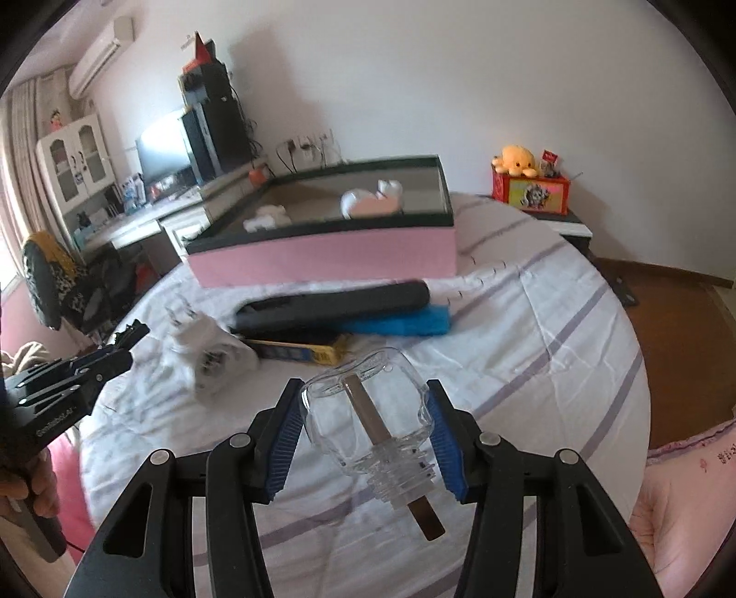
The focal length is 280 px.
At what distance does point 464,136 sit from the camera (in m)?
1.01

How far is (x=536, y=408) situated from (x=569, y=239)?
3.524ft

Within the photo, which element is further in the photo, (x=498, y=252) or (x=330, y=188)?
(x=330, y=188)

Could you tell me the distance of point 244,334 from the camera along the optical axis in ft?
0.62

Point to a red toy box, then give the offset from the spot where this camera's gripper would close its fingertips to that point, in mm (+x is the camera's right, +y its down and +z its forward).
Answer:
(531, 189), offset (683, -543, 781)

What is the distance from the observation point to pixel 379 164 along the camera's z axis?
37.9 cm

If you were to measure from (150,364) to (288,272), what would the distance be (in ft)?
0.53

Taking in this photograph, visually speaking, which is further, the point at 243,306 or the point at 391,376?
the point at 243,306

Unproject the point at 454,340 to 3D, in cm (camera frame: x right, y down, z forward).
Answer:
(5.9, 1.6, 17.4)

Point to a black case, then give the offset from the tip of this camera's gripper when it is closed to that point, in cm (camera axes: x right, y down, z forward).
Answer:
(331, 304), offset (-2.1, -4.4, 5.5)

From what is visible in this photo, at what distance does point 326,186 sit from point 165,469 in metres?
0.44

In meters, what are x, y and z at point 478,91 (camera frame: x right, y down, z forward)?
(0.494, -0.949, 0.850)

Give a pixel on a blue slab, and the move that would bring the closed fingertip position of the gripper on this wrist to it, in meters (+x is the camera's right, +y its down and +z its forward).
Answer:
(405,324), offset (0.026, -0.030, 0.049)

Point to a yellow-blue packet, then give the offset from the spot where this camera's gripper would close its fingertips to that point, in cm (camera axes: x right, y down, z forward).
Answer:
(299, 352), offset (-4.2, -1.2, 5.3)

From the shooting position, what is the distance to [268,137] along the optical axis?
1164 millimetres

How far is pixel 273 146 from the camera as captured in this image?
1195 millimetres

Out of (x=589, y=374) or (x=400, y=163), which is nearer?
(x=589, y=374)

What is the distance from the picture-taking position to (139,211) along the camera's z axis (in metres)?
1.30

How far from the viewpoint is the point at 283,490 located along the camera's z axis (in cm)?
12.0

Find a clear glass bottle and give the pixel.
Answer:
(368, 414)

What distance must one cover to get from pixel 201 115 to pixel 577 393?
1364 millimetres

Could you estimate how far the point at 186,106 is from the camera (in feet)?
2.63
